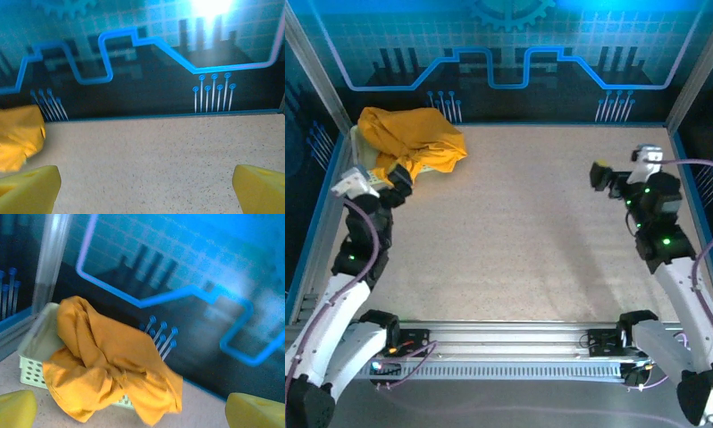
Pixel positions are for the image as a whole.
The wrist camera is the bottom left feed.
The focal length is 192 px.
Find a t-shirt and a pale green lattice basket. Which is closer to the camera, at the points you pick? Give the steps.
T-shirt: at (108, 367), depth: about 39.5 cm
Pale green lattice basket: at (32, 371), depth: about 35.7 cm
Comparison: 35.7 < 39.5
Closer to the camera: pale green lattice basket
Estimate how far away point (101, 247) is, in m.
0.510
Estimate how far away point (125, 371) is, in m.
0.376
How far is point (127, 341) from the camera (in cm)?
51.1
